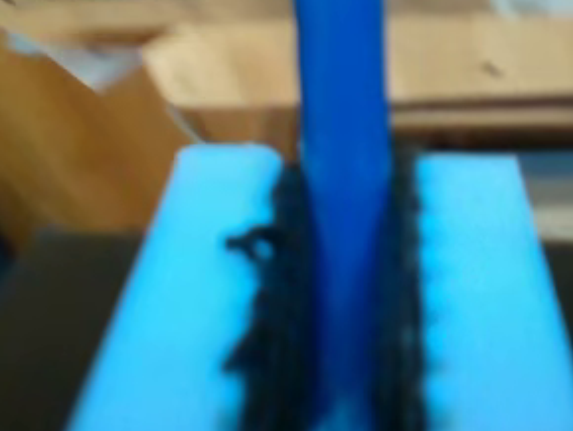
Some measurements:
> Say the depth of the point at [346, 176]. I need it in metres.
0.097 metres.
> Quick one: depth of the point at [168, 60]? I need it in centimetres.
64.4 centimetres.
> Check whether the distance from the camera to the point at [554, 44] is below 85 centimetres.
Yes.
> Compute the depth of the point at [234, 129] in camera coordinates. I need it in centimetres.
184.7 centimetres.
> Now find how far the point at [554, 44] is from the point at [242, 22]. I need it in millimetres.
202 millimetres.
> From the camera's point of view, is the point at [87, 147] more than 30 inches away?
Yes.
